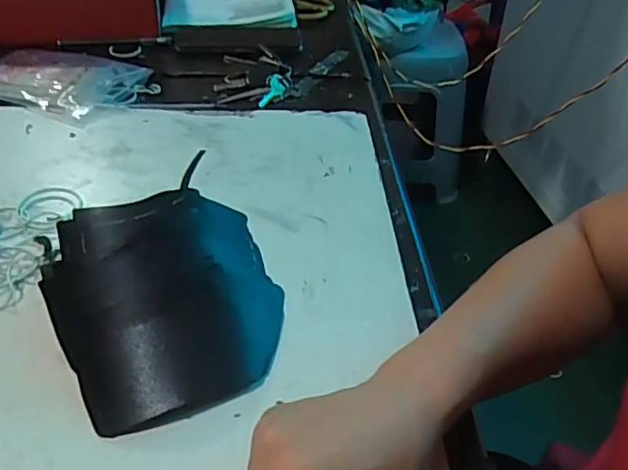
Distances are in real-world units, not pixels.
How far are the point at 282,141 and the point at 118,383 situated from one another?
30.8 cm

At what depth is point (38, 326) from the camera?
39.6 centimetres

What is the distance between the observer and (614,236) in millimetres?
352

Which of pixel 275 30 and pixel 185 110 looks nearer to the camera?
pixel 185 110

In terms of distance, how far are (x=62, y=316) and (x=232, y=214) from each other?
0.499 ft

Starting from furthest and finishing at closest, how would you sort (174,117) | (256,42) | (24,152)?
1. (256,42)
2. (174,117)
3. (24,152)

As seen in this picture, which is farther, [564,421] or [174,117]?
[174,117]

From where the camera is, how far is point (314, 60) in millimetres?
747

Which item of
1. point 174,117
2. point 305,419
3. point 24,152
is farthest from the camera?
point 174,117

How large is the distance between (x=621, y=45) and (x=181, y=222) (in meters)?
1.347

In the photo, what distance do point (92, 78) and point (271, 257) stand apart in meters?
0.348

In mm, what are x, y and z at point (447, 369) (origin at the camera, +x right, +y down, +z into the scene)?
(71, 71, 300)

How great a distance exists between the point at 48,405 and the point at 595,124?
50.74 inches

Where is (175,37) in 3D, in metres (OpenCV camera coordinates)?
(-0.182, -0.262, 0.774)

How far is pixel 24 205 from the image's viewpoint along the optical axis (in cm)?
49.8

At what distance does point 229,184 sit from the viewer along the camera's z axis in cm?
52.4

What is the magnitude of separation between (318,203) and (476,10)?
7.132ft

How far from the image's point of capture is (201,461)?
32.8cm

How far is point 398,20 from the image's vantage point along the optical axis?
4.714 ft

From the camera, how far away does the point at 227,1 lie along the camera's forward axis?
2.827 ft

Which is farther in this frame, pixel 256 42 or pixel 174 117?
pixel 256 42

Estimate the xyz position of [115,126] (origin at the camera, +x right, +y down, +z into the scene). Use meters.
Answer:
(-0.204, -0.112, 0.606)

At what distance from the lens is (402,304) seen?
0.427 m
